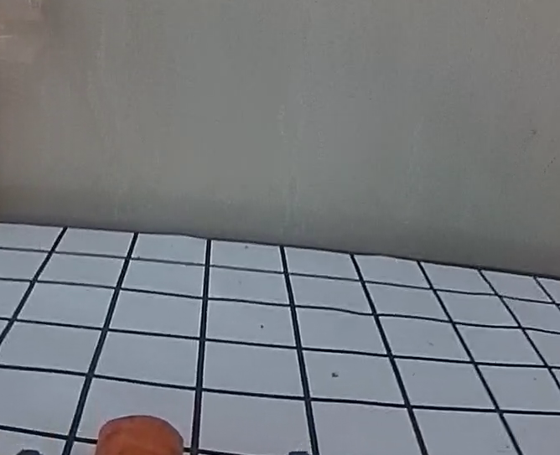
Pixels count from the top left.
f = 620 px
Operator: Distance of point (424, 6) from the lens?
Robot: 39.7 cm
Operator: how far away is point (506, 238) from the camera in this shot
Robot: 45.9 cm
Operator: Is it point (328, 59) or point (313, 412) that's farther from the camera?
Robot: Point (328, 59)
Operator: What's the z-distance of point (29, 60) from the camera?
Robot: 38.8 cm
Operator: What is the distance between the camera and point (12, 140)?
Robot: 40.5 cm
Operator: What's the range from the camera to point (200, 64)?
Robot: 40.0 cm
Operator: Can you estimate how far point (506, 238) is from point (12, 140)?
Robot: 36.7 cm
